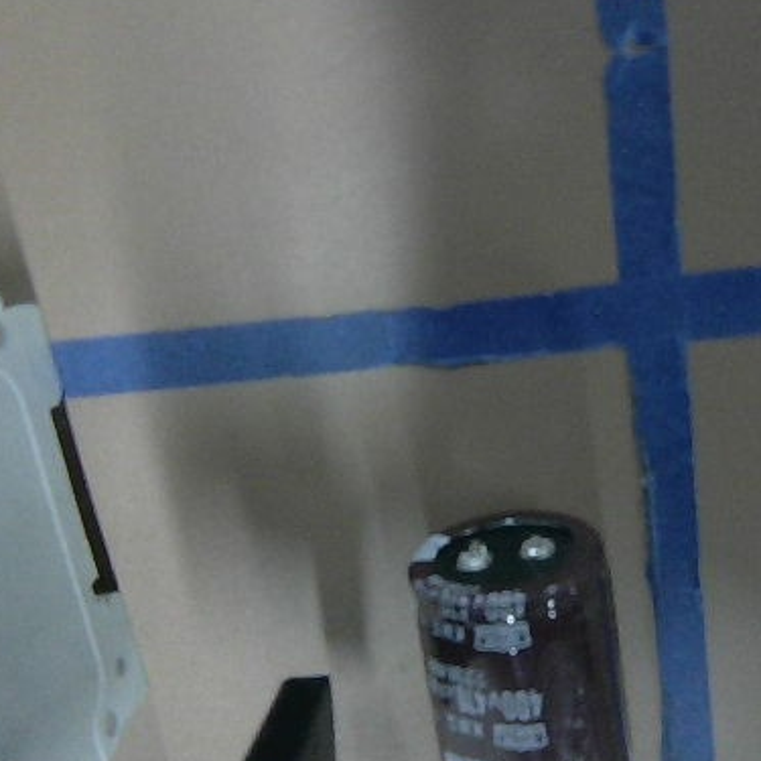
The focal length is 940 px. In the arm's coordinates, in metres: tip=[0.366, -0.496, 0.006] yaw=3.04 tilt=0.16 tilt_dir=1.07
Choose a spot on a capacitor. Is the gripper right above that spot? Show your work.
Capacitor: pixel (524, 690)
Where the gripper would land: (583, 703)
Offset right in the picture ≈ -0.009 m
Offset up in the picture ≈ 0.016 m
Picture right, in the arm's axes = (cos(yaw), sin(yaw)) = (cos(3.04), sin(3.04)) = (-0.995, 0.101)
Picture up, in the arm's axes = (-sin(yaw), cos(yaw)) = (-0.101, -0.995)
Move = offset right × picture right + offset up × picture up = -0.009 × (-0.995, 0.101) + 0.016 × (-0.101, -0.995) = (0.007, -0.017) m
New position = tip + move = (0.366, -0.496) + (0.007, -0.017) = (0.373, -0.513) m
Length of the move = √(0.007² + (-0.017)²) = 0.018 m
Lined up (within 0.02 m)? 0.018 < 0.02, so yes
